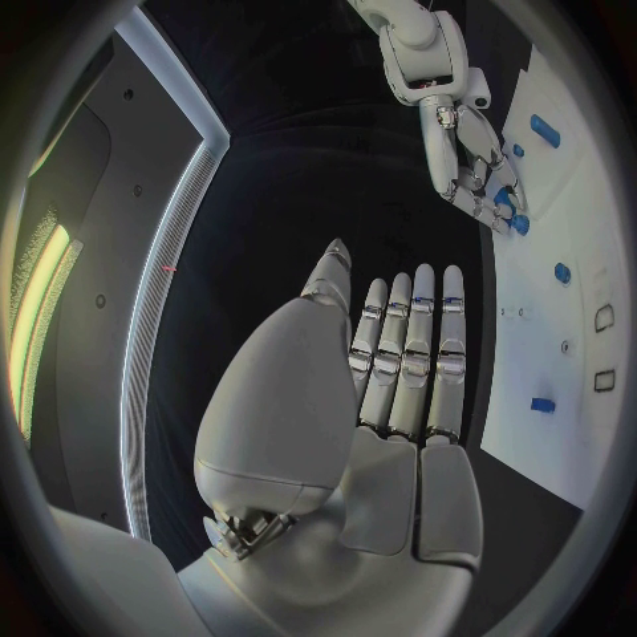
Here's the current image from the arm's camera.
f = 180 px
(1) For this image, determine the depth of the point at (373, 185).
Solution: 64 cm
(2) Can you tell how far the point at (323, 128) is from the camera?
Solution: 82 cm
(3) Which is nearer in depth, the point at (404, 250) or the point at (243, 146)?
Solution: the point at (404, 250)
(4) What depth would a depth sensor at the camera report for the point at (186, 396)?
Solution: 74 cm
